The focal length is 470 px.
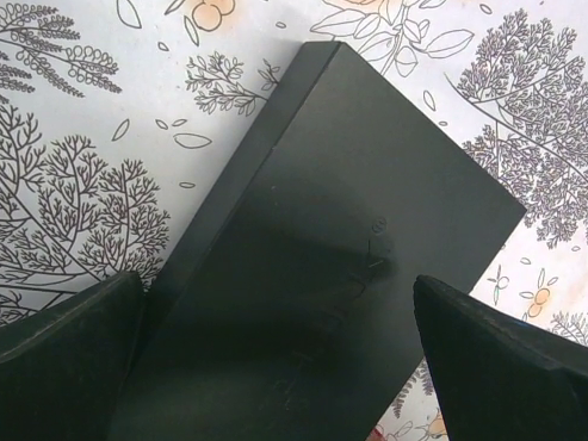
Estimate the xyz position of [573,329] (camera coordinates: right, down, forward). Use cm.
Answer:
(15.2, 5.9, 25.6)

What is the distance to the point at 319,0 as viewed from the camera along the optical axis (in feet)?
0.474

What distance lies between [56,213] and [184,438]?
0.080 metres

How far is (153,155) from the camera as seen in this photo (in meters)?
0.140

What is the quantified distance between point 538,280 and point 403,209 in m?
0.119

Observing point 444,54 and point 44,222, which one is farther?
point 444,54

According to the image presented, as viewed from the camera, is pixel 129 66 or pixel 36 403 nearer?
pixel 36 403

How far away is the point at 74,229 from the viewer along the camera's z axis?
0.451 ft

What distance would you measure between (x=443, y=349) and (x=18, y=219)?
124mm

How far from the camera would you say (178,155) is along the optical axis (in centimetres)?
14.3

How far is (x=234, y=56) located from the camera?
0.140 meters

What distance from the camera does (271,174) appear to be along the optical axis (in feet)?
0.429

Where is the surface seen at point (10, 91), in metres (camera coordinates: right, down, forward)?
(-0.075, -0.034, 0.120)

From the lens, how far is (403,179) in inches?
5.84

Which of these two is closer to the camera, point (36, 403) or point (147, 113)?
point (36, 403)

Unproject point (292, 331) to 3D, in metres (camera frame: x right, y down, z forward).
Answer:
(0.000, 0.036, 0.149)

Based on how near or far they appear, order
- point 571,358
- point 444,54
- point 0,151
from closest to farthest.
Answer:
1. point 571,358
2. point 0,151
3. point 444,54

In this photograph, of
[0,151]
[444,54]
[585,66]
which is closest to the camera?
[0,151]

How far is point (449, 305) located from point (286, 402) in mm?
68

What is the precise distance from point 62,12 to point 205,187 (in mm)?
62

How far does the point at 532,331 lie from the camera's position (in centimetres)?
9.6

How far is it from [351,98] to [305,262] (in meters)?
0.050

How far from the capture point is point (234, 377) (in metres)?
0.146
